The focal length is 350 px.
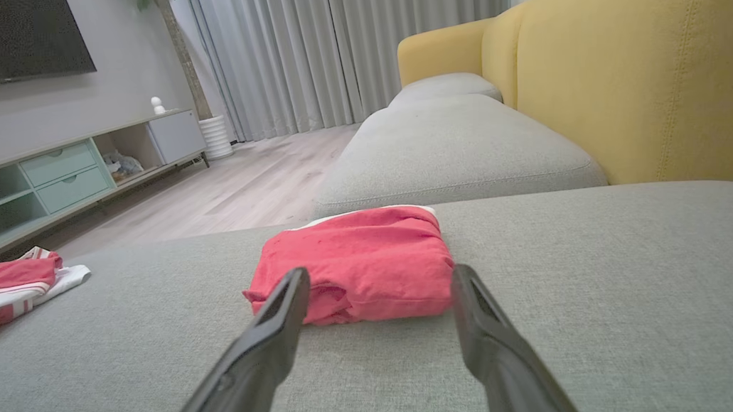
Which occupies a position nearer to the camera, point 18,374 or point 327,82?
point 18,374

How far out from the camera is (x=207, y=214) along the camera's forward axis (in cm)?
189.2

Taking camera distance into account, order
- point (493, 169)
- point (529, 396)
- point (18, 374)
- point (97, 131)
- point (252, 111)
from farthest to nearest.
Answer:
point (252, 111) > point (97, 131) > point (493, 169) > point (18, 374) > point (529, 396)

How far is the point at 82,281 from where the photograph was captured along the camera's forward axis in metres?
0.446

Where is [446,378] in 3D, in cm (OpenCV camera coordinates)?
(4.8, 10.4, 19.9)

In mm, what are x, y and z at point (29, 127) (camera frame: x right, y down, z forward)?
(-1990, -466, 2106)

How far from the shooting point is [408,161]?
0.733 meters

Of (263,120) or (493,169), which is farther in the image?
(263,120)

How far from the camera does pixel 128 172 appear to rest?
2535mm

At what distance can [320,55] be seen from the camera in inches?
144.37

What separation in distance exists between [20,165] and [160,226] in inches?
28.09

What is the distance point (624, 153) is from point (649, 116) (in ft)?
0.265

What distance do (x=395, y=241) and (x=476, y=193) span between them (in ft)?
1.334

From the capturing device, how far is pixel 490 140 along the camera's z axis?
762 mm

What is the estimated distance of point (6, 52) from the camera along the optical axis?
6.476 ft

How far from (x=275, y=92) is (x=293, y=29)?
0.632 metres

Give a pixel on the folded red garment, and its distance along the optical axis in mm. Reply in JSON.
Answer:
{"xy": [360, 264], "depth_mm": 236}

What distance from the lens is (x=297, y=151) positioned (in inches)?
117.58
